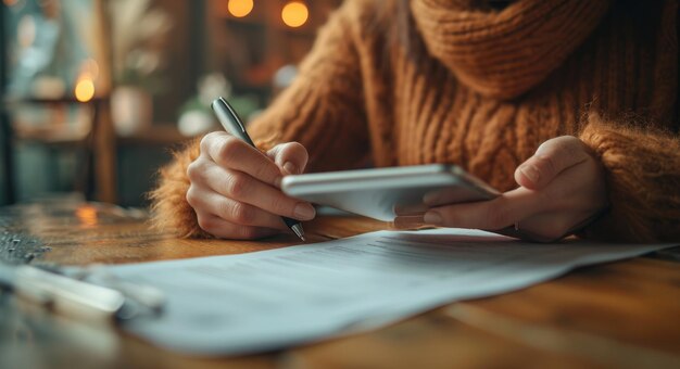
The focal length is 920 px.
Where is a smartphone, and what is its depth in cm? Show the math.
Location: (390, 190)
Edges: (284, 190), (499, 192)
Apparent size = √((499 − 284)² + (192 − 190)²) = 215 px
Actual size ≈ 12.4 cm
Distance from the camera = focal length × actual size / apparent size = 920 × 12.4 / 215 = 53.1 cm
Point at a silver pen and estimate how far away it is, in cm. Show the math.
Location: (242, 135)
Edges: (217, 98), (303, 240)
Apparent size = √((303 − 217)² + (240 − 98)²) = 166 px
Actual size ≈ 12.9 cm
Distance from the camera = focal length × actual size / apparent size = 920 × 12.9 / 166 = 71.5 cm
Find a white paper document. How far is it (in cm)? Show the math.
Location: (343, 285)
Edges: (126, 325), (665, 246)
Apparent size = √((665 − 126)² + (325 − 246)²) = 545 px
Actual size ≈ 28.5 cm
Distance from the camera = focal length × actual size / apparent size = 920 × 28.5 / 545 = 48.1 cm
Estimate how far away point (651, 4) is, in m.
0.86
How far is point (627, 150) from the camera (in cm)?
65.6
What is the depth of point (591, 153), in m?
0.66
